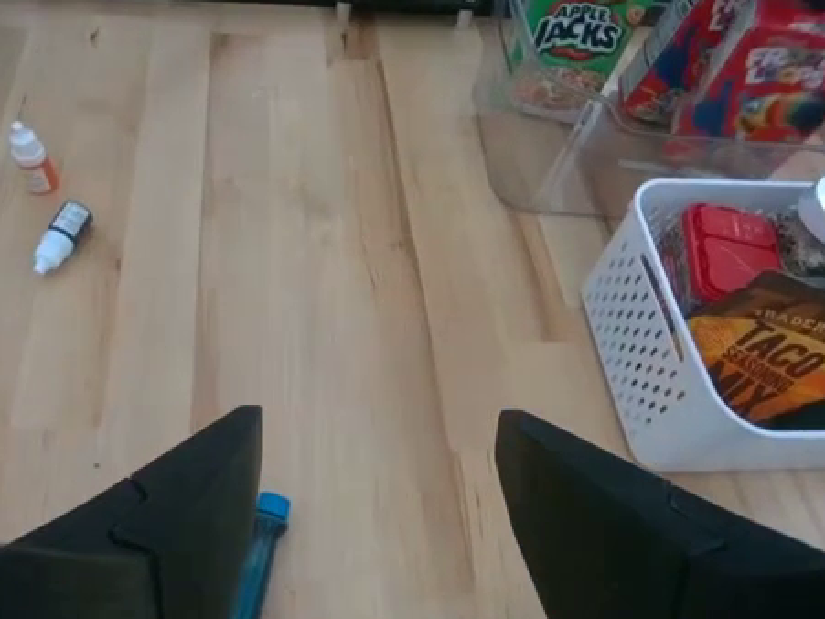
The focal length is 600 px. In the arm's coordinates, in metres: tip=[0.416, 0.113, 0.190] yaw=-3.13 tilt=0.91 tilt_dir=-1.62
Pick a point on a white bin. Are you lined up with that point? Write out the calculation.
White bin: at (745, 343)
Where the gripper would land if lowered straight down: (322, 587)
Gap right in the image: about 0.199 m
Gap up in the image: about 0.102 m
Image right, in the arm's axes = (cos(yaw), sin(yaw)) = (cos(-3.13), sin(-3.13)) = (-1.000, -0.012)
Image up, in the arm's axes = (-sin(yaw), cos(yaw)) = (0.012, -1.000)
Move = gap right * image right + gap up * image up = 0.199 * (-1.000, -0.012) + 0.102 * (0.012, -1.000) = (-0.198, -0.104) m
Goal = tip + move = (0.416, 0.113) + (-0.198, -0.104) = (0.218, 0.009) m
Length of the move = sqrt((-0.198)^2 + (-0.104)^2) = 0.224 m
Lined up (within 0.02 m)? 0.224 >= 0.02, so no
